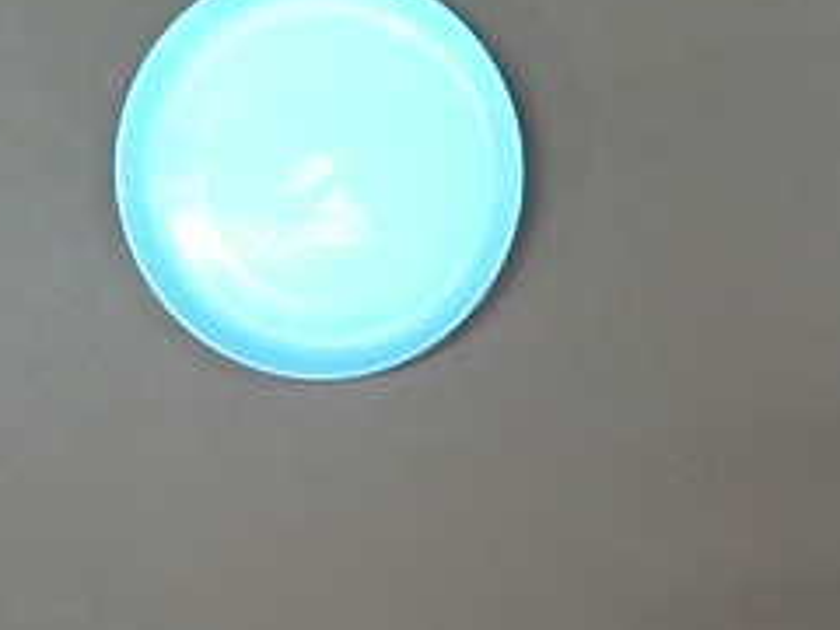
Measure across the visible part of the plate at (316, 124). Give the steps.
Actual size ≈ 18.5 cm
Opposite edges: (117, 171), (523, 171)
Size in pixels = 523 - 117 = 406 px
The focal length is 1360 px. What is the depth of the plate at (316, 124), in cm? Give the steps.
Distance from the camera = focal length × actual size / size in pixels = 1360 × 18.5 / 406 = 62.0 cm
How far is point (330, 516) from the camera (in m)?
0.650
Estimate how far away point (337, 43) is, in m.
0.615
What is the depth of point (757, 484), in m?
0.641
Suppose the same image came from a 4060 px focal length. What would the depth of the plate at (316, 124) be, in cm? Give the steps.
Distance from the camera = focal length × actual size / size in pixels = 4060 × 18.5 / 406 = 185.0 cm
